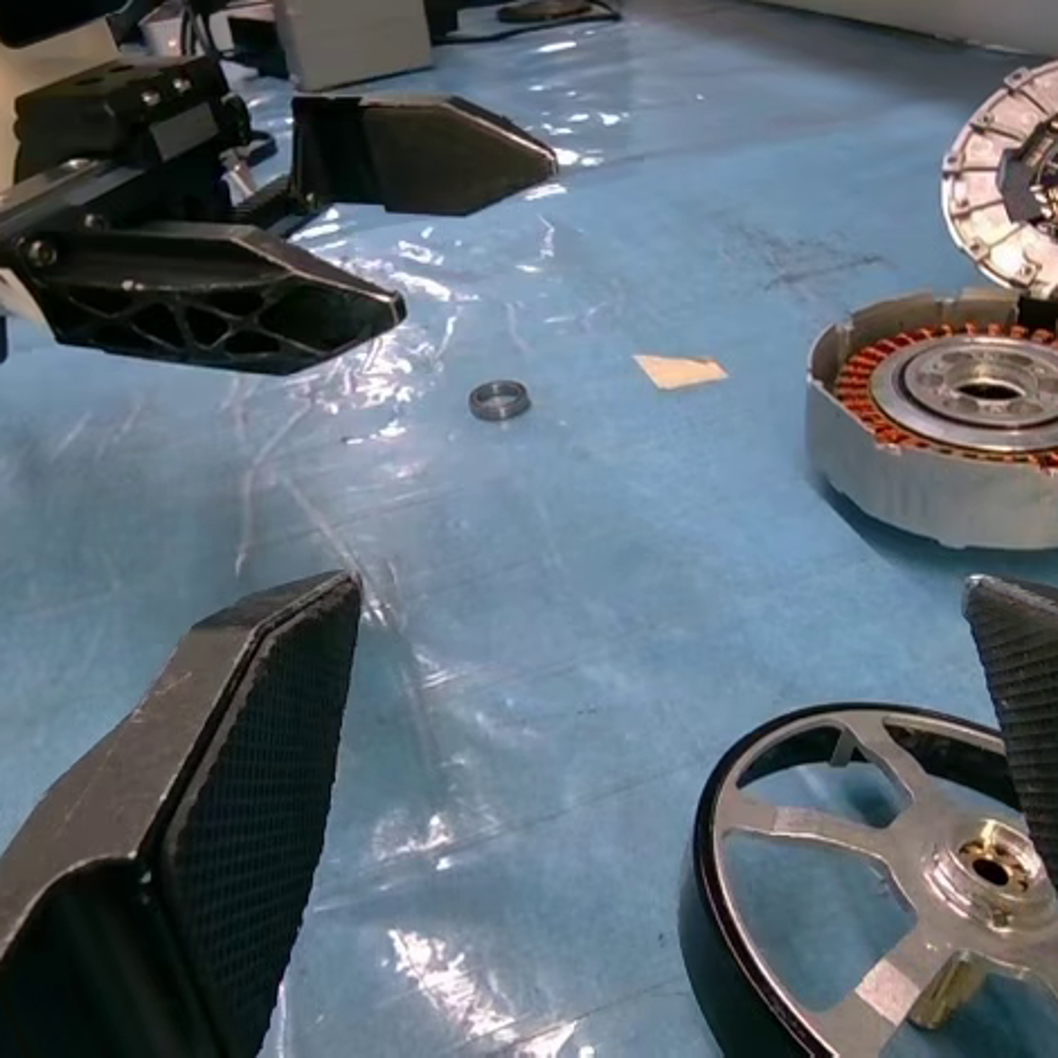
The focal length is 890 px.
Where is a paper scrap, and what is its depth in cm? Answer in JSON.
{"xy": [683, 368], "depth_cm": 31.6}
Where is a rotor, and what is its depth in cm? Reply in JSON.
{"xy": [912, 876], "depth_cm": 13.0}
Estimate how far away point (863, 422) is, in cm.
22.5
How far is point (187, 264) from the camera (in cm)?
16.0
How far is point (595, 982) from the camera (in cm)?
15.4
